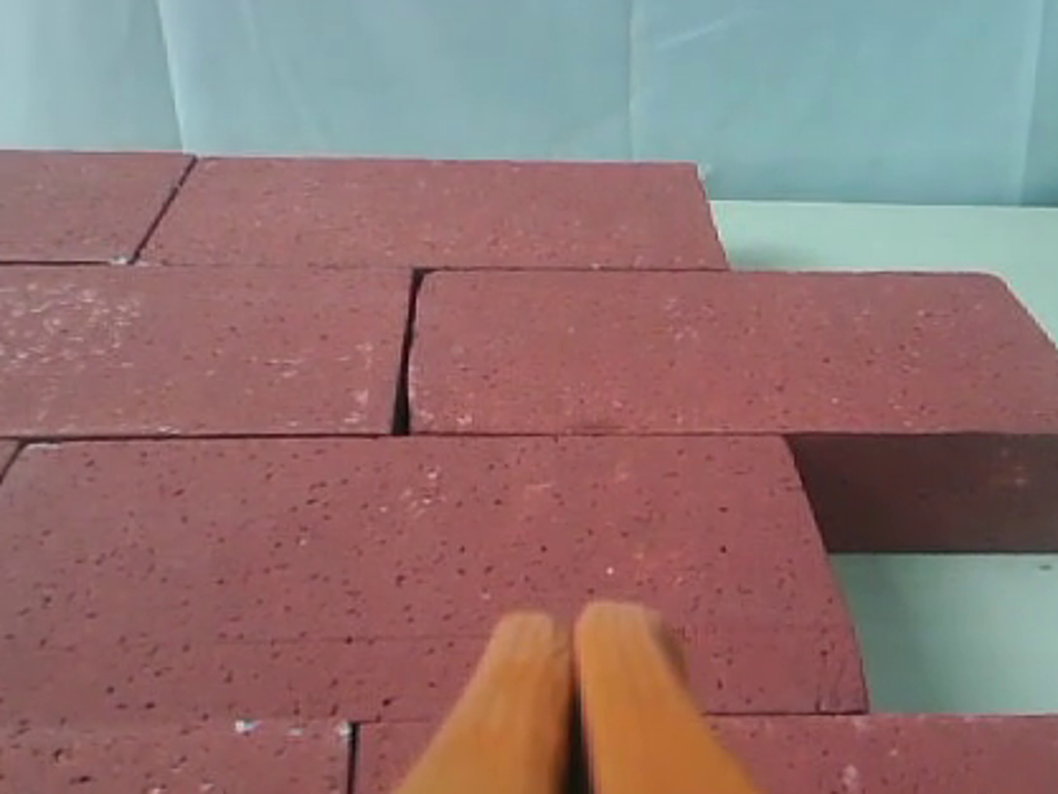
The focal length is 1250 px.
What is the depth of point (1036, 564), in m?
0.431
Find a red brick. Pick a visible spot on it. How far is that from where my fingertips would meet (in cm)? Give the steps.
Where the fingertips would meet: pixel (578, 699), depth ~ 12.0 cm
Red brick: pixel (247, 209), depth ~ 54.4 cm
Forward = object depth - fingertip depth = 54.4 - 12.0 = 42.4 cm
Right of the fingertips ~ -14.6 cm
Down from the fingertips ~ -10.0 cm
Distance = sqrt(forward**2 + right**2 + down**2) = sqrt(42.4**2 + (-14.6)**2 + (-10.0)**2) = 45.9 cm
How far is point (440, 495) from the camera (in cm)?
37.1
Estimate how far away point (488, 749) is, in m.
0.088
